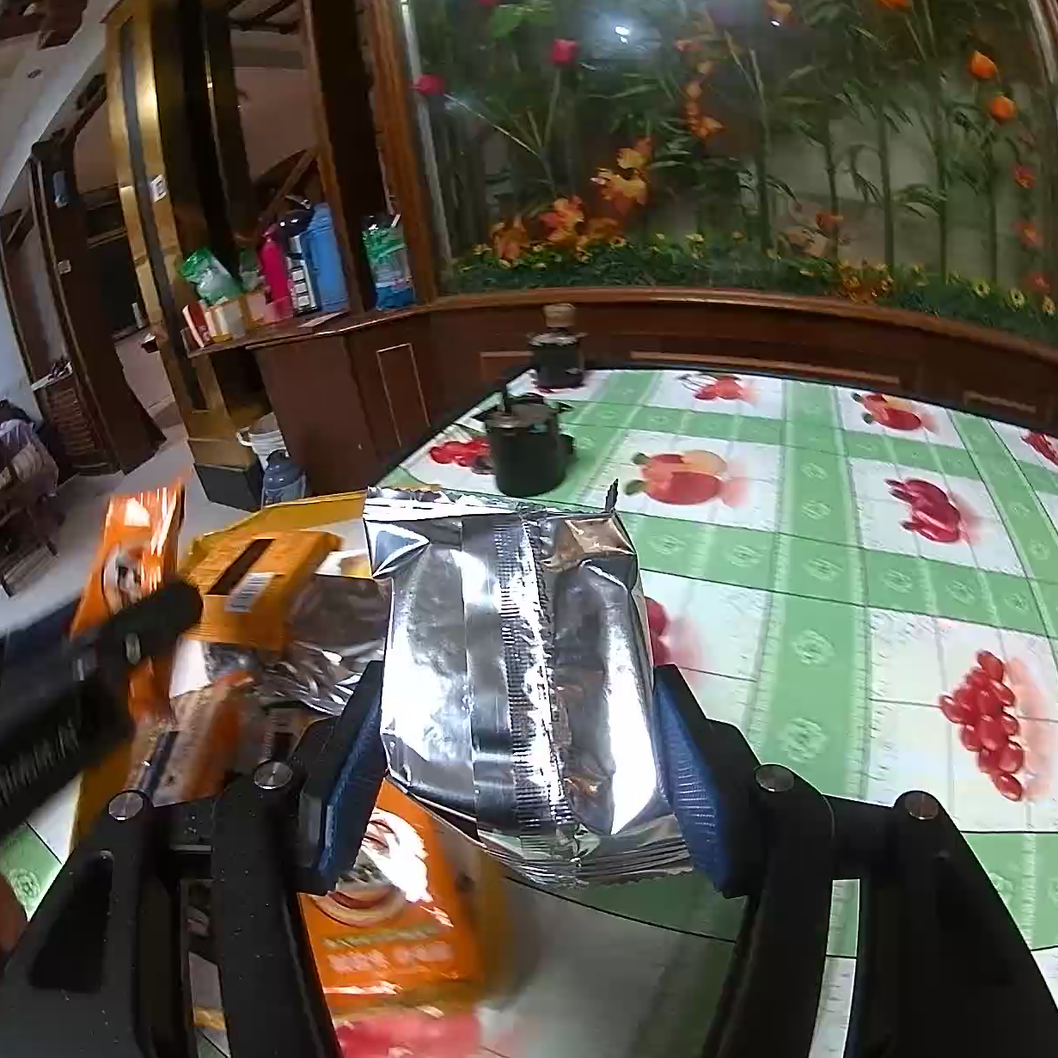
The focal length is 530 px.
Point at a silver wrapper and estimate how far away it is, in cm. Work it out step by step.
Pixel: (515, 652)
Edges: (382, 704), (649, 659)
Apparent size = √((649 - 382)² + (704 - 659)²) = 271 px
Real size ≈ 5.6 cm
Depth = focal length · real size / apparent size = 530 · 5.6 / 271 = 11.0 cm
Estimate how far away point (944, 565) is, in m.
0.267
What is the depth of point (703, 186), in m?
0.982
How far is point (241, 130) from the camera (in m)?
1.466
